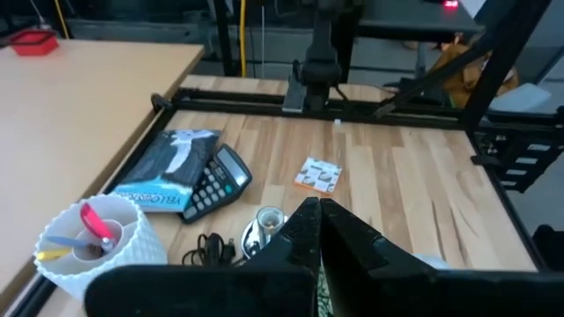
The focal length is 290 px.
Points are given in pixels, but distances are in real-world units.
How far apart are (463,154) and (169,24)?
2.617 meters

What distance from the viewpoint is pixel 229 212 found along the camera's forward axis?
0.505 meters

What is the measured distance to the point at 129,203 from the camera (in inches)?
14.63

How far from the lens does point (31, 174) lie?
57.5cm

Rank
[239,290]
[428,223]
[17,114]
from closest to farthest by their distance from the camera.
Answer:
[239,290], [428,223], [17,114]

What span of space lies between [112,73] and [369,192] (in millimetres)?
845

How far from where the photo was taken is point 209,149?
573mm

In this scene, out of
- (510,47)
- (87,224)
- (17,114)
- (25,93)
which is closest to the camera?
(87,224)

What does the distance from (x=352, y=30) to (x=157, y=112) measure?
0.656 metres

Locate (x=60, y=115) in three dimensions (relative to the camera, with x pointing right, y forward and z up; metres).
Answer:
(-0.573, 0.721, 0.116)

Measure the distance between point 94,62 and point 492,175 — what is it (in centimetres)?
116.6

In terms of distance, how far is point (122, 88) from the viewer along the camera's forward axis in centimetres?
81.5

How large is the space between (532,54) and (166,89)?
1.338 meters

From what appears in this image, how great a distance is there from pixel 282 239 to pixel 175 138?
598 mm

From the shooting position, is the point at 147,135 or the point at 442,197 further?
the point at 147,135

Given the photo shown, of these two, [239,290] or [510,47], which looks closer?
[239,290]

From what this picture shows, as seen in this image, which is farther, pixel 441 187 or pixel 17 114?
pixel 17 114

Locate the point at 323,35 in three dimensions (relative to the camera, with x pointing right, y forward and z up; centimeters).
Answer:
(7.9, 57.4, 25.4)

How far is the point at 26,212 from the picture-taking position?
1.670ft

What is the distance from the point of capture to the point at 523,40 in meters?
0.528

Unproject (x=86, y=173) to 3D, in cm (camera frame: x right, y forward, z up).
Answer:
(-40.4, 57.8, -2.4)

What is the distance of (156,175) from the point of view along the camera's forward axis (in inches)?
21.00

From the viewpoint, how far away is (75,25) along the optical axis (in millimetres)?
2403
